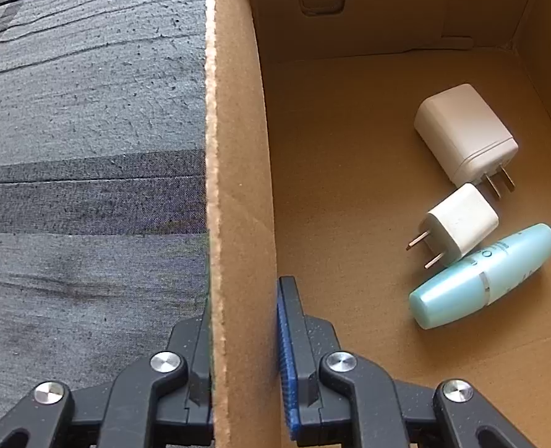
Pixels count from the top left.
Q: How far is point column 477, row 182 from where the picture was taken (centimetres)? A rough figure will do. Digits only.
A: 19
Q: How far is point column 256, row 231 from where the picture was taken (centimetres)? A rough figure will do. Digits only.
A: 11
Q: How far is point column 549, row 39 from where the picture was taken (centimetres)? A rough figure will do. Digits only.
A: 19
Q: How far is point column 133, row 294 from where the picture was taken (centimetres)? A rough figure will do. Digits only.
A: 19
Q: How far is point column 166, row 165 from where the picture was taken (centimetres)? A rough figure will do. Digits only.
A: 22
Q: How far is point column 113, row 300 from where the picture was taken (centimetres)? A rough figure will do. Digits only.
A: 19
